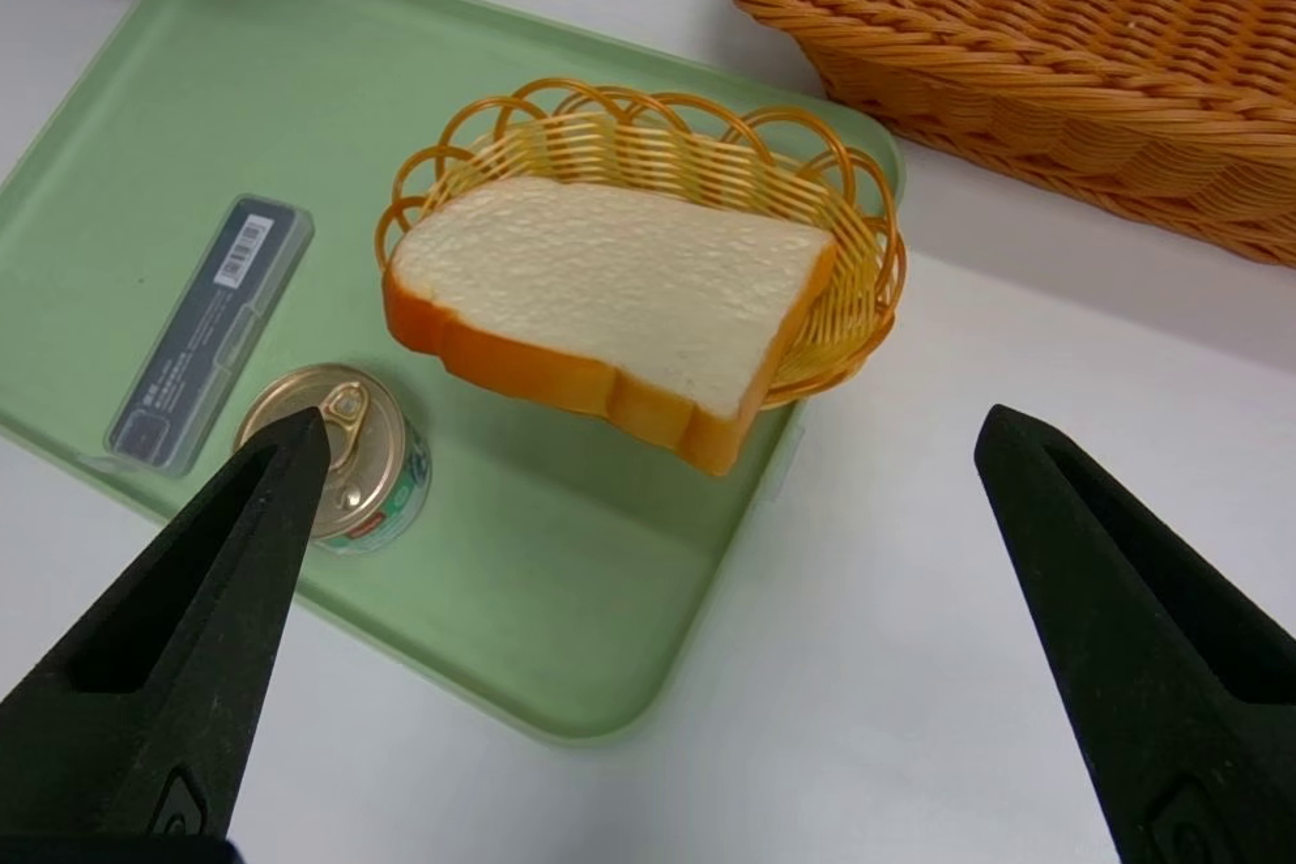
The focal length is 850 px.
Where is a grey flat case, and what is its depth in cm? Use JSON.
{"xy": [210, 336], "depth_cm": 34.9}
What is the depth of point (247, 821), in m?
0.301
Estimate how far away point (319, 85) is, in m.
0.399
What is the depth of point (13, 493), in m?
0.361
